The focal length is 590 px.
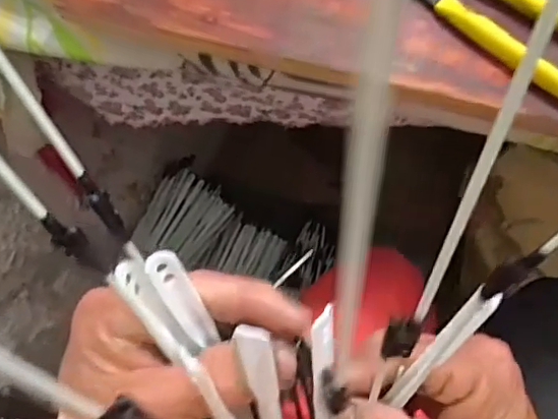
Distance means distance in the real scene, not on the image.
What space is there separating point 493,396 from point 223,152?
0.980 m

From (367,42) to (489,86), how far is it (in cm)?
8.4

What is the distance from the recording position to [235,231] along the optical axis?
3.480 ft

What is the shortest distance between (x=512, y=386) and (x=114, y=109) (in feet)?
1.698

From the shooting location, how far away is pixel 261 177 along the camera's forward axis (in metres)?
1.189

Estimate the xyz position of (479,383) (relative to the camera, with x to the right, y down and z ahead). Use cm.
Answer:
(8.4, 7.3, 23.7)

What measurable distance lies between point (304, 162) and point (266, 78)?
0.732 meters

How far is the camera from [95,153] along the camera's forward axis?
2.899 ft

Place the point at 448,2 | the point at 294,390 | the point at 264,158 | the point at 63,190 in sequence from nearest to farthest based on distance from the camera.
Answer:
the point at 294,390
the point at 448,2
the point at 63,190
the point at 264,158

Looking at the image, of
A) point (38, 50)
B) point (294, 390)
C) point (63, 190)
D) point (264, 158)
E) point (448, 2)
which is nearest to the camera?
point (294, 390)

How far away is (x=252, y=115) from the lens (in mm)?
623

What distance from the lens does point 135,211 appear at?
1033mm

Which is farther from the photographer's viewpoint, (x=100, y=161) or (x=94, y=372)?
(x=100, y=161)

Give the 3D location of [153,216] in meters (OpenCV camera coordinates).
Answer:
(-0.197, 0.012, 1.023)

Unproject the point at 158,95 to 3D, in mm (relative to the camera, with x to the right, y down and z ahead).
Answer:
(-116, -113, 626)

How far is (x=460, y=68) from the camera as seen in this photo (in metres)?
0.360

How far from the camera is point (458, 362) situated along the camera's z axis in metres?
0.240

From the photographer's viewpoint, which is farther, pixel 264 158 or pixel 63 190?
pixel 264 158

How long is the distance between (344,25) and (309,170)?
2.582 ft

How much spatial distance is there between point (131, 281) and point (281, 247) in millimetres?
817

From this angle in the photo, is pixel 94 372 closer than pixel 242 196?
Yes

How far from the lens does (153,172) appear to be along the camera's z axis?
1.026 m

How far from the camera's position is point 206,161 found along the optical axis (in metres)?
1.170
